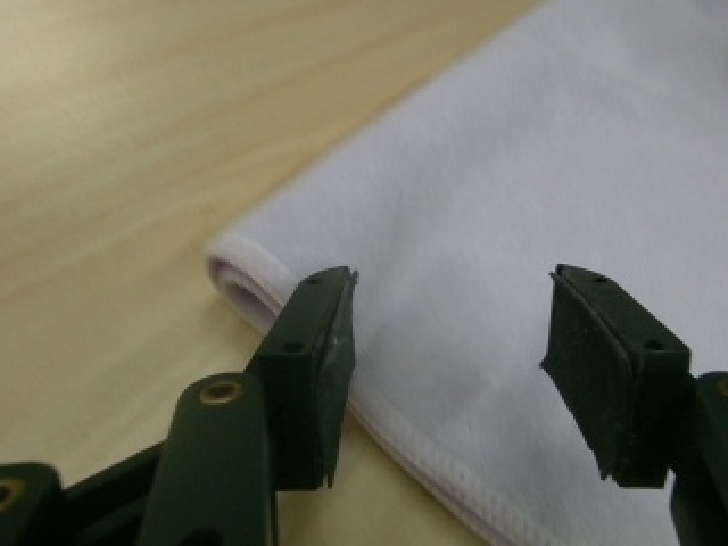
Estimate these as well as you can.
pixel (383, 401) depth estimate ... 119 millimetres
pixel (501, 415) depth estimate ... 116 millimetres
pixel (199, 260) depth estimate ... 138 millimetres
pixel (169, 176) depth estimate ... 150 millimetres
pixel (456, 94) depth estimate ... 186 millimetres
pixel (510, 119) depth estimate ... 191 millimetres
